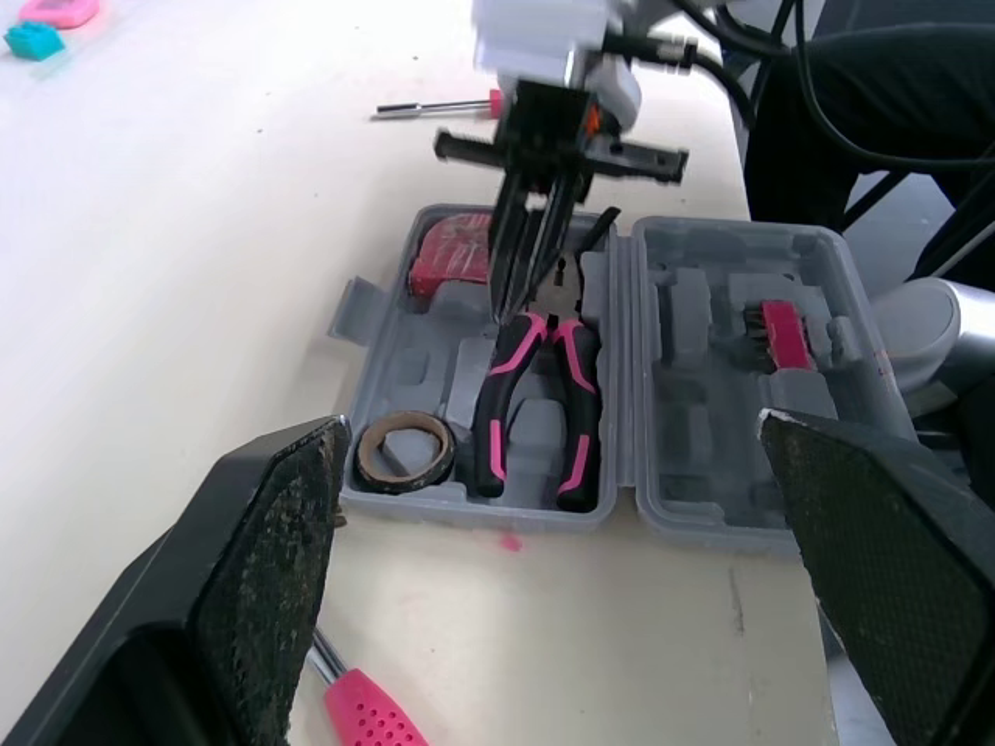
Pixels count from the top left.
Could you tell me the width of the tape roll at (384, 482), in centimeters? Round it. 4 centimeters
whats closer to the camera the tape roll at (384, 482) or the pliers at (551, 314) the tape roll
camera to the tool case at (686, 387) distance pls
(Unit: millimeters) 288 millimeters
